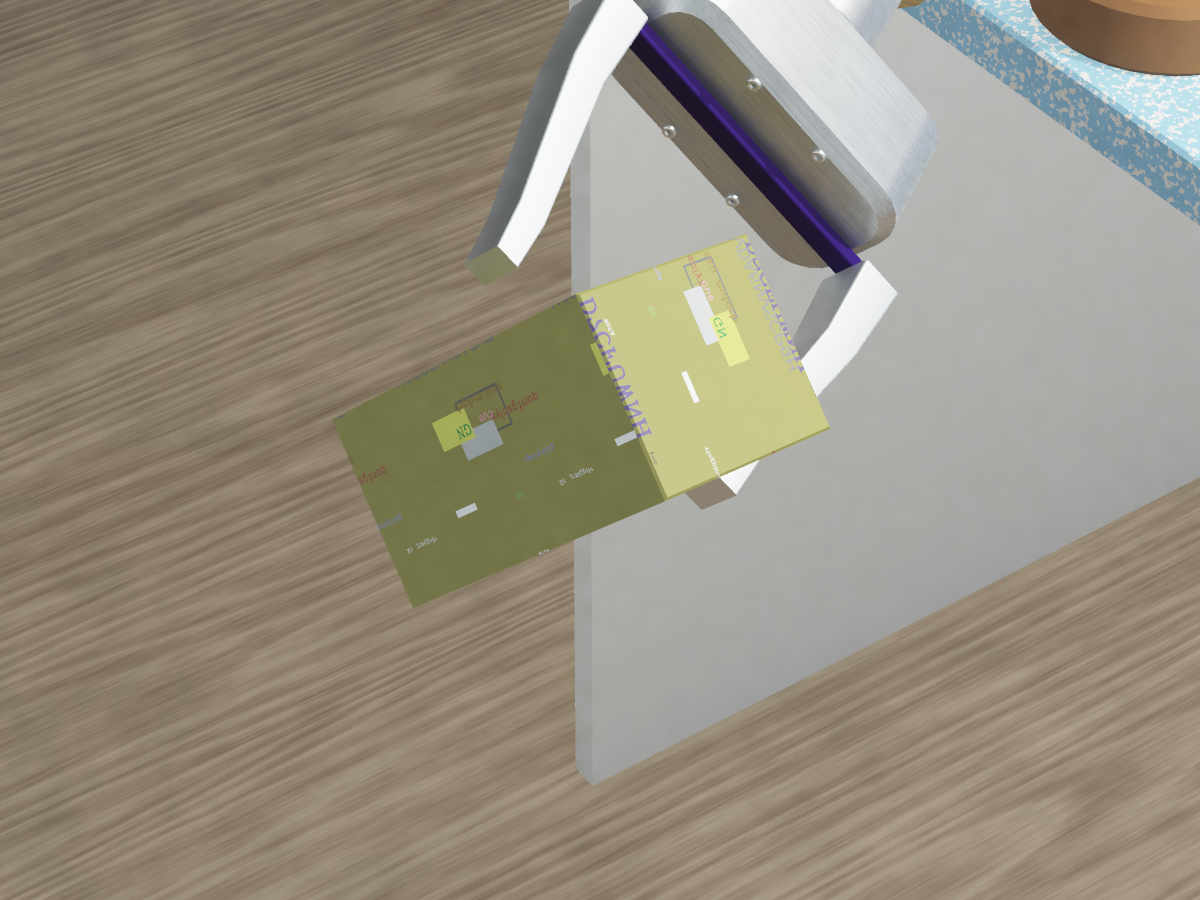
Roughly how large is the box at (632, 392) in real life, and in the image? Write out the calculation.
Physical span ~ 14.6 cm
Opposite edges: (369, 506), (785, 326)
Span in pixels = sqrt((785 - 369)**2 + (506 - 326)**2) = 453 px
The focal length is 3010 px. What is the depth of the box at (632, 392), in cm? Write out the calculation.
Depth = focal length * physical span / span in pixels = 3010 * 14.6 / 453 = 97.0 cm
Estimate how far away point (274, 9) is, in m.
2.726
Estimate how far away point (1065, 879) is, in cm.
195.5
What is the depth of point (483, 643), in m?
2.118
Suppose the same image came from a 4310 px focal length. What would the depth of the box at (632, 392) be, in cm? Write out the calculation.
Depth = focal length * physical span / span in pixels = 4310 * 14.6 / 453 = 138.9 cm
